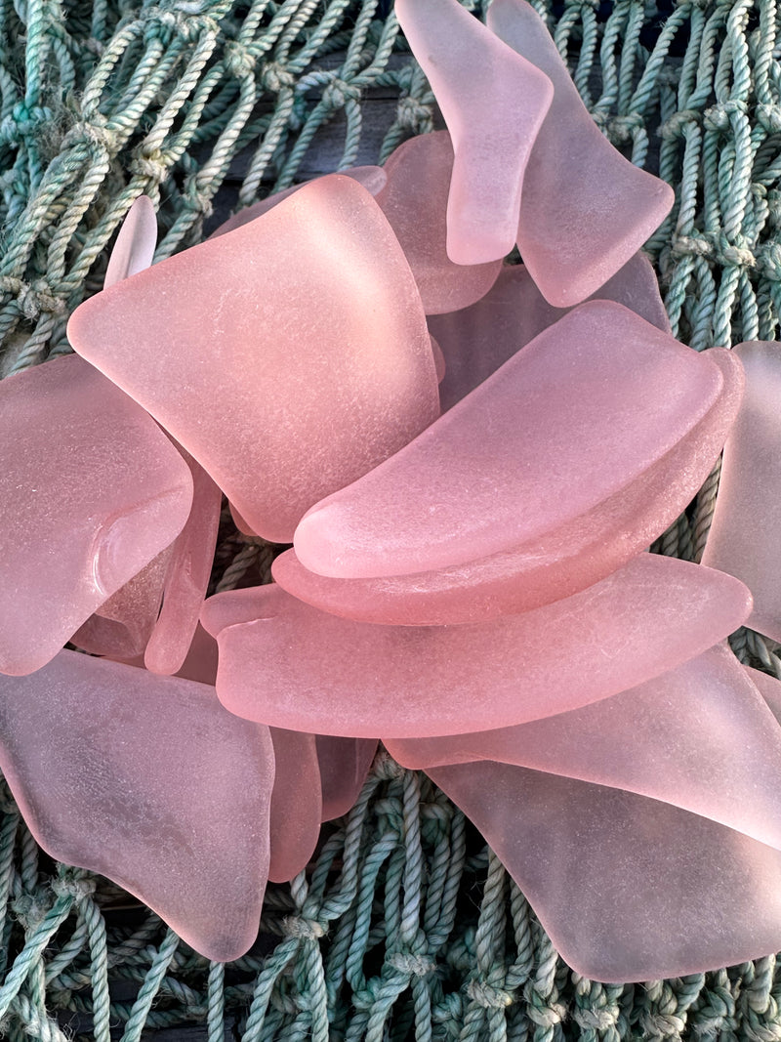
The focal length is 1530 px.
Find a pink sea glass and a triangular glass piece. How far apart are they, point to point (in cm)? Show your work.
Pink sea glass: pixel (464, 658), depth ≈ 20.9 cm
Triangular glass piece: pixel (275, 352), depth ≈ 20.8 cm
Gap in the image plane ≈ 4.9 cm
Depth gap = 20.9 - 20.8 = 0.1 cm
Distance = √(gap in the image plane² + depth gap²) = √(4.9² + 0.1²) = 4.9 cm
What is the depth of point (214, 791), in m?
0.21
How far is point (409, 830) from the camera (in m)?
0.23
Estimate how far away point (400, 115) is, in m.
0.25
